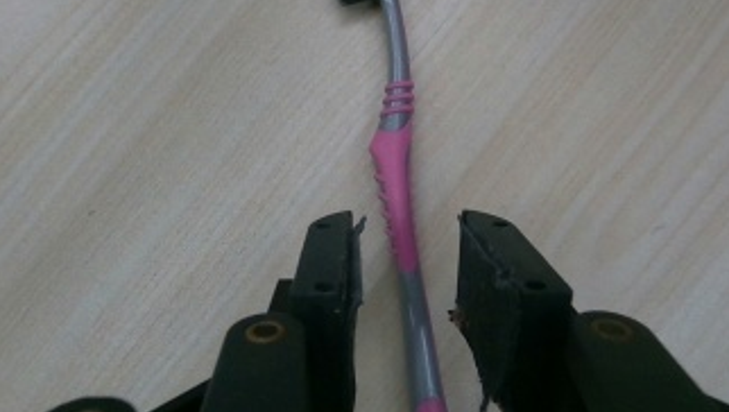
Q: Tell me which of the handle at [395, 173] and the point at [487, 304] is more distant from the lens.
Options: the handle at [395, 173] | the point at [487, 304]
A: the handle at [395, 173]
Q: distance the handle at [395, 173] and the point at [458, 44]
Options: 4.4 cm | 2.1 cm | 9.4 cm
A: 4.4 cm
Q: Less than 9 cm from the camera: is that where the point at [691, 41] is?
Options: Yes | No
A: No
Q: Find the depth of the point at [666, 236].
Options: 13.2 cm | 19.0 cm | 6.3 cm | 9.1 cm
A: 13.2 cm
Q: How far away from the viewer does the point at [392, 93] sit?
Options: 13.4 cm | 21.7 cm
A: 13.4 cm
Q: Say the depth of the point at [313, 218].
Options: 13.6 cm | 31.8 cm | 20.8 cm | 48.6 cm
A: 13.6 cm
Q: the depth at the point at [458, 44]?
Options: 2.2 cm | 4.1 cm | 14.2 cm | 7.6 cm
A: 14.2 cm
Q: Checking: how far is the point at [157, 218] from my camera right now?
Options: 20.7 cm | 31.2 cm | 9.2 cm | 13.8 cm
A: 13.8 cm
